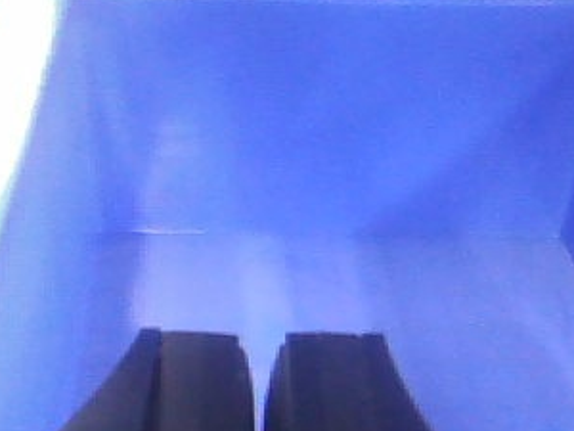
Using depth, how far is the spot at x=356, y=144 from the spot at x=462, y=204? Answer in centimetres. Roughly 8.5 cm.
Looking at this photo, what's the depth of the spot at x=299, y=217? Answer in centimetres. That's 61.7 cm.
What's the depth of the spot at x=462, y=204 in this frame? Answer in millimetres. About 624 mm.
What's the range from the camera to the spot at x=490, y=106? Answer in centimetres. Around 58.9 cm.
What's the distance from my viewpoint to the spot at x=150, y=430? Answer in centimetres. Roughly 9.6 cm.
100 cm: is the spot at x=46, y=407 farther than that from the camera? No.
